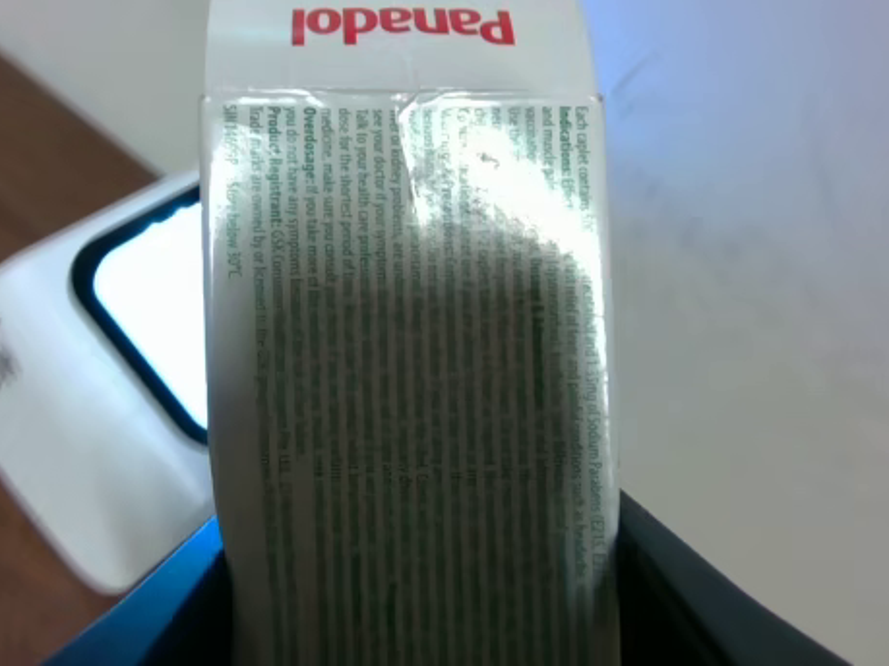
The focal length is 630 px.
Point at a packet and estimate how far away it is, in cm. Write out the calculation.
Location: (405, 150)
Edges: (208, 329), (607, 316)
Size in the image = sqrt((607 - 208)^2 + (329 - 316)^2) = 399 px
Actual size: about 4.7 cm
Depth = focal length * actual size / size in the image = 630 * 4.7 / 399 = 7.4 cm
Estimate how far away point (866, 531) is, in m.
0.284
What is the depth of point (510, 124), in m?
0.076
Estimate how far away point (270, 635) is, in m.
0.073
